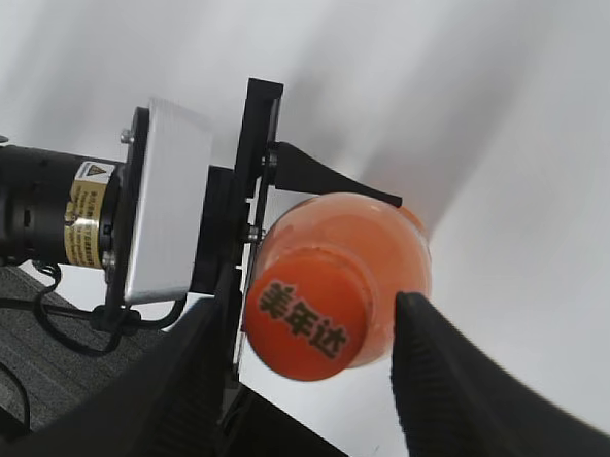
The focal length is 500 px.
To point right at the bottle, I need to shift 6 mm right and 18 mm up.
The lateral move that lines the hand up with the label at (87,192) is 101 mm left.
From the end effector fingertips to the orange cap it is 11 mm.
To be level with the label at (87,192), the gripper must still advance 125 mm.
